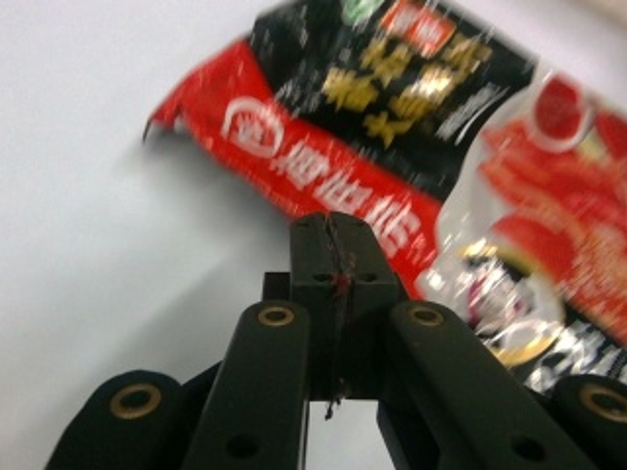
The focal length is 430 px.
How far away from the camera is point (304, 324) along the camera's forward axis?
71mm

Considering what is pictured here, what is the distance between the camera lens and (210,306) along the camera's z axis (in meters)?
0.16

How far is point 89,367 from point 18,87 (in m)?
0.14

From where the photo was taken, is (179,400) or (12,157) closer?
(179,400)

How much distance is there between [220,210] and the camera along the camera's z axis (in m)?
0.17

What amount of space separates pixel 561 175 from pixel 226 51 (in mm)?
142

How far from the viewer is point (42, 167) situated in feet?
0.56

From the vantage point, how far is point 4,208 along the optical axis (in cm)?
16.0

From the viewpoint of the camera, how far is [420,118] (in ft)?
0.57

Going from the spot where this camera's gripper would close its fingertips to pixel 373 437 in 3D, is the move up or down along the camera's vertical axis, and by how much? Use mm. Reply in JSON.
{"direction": "down", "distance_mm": 63}

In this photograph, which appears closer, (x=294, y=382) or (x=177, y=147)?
(x=294, y=382)

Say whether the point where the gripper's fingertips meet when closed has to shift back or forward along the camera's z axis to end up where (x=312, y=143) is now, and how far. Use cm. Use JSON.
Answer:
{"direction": "forward", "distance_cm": 5.1}

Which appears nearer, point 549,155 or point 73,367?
point 73,367

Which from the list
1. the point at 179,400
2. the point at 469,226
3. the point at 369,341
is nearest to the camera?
the point at 179,400

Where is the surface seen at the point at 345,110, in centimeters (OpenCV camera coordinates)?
(1.3, -5.0, 17.1)

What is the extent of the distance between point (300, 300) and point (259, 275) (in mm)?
87

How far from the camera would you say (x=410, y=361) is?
0.07 m

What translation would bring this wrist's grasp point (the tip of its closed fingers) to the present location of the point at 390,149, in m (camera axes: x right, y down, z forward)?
(0.027, -0.039, 0.053)

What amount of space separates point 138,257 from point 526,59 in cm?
18.6

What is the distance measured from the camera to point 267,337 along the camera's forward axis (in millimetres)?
67

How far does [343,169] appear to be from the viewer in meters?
0.16

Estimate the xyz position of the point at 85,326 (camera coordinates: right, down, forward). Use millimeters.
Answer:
(-82, 33, 147)

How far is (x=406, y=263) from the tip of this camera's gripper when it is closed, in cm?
4.3

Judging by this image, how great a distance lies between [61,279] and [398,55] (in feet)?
0.54

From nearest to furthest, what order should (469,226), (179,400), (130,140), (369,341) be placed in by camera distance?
(179,400), (369,341), (469,226), (130,140)

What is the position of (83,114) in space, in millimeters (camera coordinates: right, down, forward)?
(-104, -55, 184)

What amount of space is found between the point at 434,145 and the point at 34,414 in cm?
17.1
